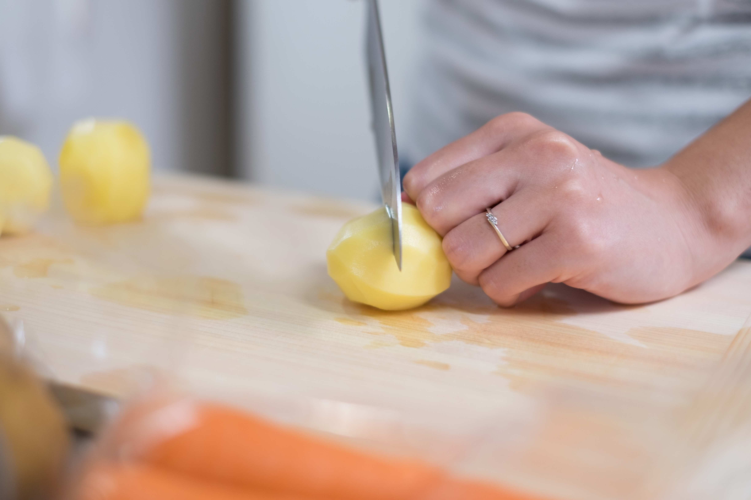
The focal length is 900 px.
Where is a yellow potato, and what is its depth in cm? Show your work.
Position in the image: (378, 263)
Opposite edges: (326, 252), (451, 271)
Size in pixels = sqrt((451 - 326)^2 + (271 - 252)^2) = 126 px
True size: about 6.0 cm
Distance from the camera = focal length * true size / size in pixels = 900 * 6.0 / 126 = 42.9 cm
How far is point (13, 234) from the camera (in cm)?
52.9
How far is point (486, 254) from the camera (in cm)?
42.2
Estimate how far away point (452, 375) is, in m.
0.37
